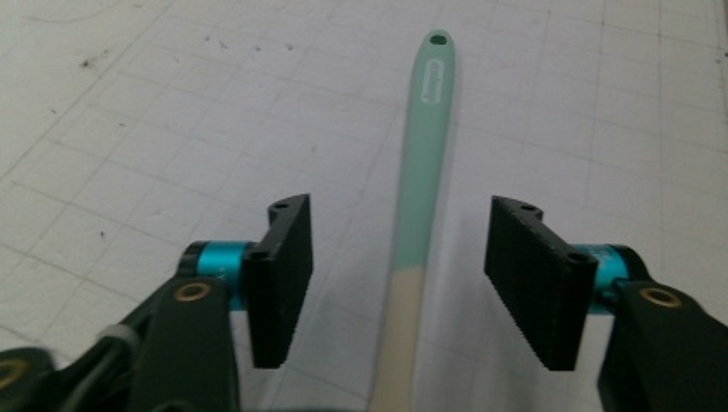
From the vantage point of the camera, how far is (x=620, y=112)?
14.4cm

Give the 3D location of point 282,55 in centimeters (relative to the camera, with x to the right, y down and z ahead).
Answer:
(-3.6, -6.6, 16.2)

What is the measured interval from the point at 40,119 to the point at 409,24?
0.159 m

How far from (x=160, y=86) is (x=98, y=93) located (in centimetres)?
2.5

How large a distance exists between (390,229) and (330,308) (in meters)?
0.032

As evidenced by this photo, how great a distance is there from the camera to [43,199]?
129 mm

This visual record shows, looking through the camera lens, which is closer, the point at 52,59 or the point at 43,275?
the point at 43,275

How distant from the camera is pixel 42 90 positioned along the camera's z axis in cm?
15.4

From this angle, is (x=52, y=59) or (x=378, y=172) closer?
(x=378, y=172)

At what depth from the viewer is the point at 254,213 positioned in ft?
0.412

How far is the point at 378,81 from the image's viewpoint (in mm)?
154

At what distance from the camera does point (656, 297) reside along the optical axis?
0.064 metres

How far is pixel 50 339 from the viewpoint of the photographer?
0.352 feet

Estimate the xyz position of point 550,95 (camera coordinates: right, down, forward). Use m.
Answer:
(0.075, -0.045, 0.149)

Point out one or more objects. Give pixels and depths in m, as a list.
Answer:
- spatula [421, 206]: 0.124 m

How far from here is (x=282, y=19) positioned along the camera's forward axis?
0.174m

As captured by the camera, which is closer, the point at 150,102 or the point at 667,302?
the point at 667,302

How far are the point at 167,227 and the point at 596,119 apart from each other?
0.162 meters
